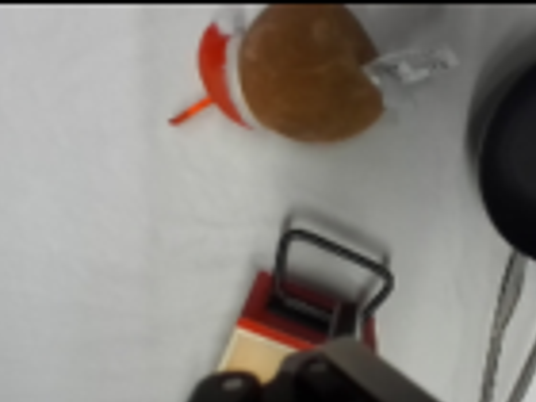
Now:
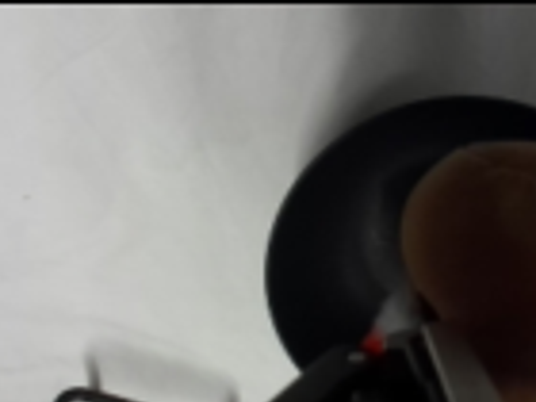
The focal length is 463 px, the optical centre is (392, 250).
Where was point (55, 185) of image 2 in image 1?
hidden
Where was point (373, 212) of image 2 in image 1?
[520, 122]
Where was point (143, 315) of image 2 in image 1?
[338, 188]
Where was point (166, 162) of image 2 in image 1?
hidden
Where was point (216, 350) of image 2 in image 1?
[383, 220]
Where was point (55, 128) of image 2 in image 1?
hidden
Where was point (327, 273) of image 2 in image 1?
[491, 157]
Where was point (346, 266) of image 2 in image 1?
[498, 156]
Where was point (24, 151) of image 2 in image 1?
hidden
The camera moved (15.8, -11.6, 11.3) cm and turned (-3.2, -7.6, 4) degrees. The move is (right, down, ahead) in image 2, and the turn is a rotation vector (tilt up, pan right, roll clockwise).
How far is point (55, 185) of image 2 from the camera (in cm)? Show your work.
Same point in image 1: hidden, so can't triangulate
Depth by eye ≈ 25.9 cm
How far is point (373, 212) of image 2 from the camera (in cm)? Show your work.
Same point in image 1: (520, 122)
Lens distortion: small
With the camera's turn undone = (520, 122) rotated by (3.2, 7.6, -4) degrees = (581, 75)
Disparity in x = 581 − 373 = 208 px
Pixels from centre = 581 − 392 = 189 px
Depth = (focal length × move right − pixels from centre × move ahead) / disparity = (463 × 15.8 − 189 × 11.3) / 208 = (7315.4 − 2135.7) / 208 = 5179.7 / 208 = 24.9 cm
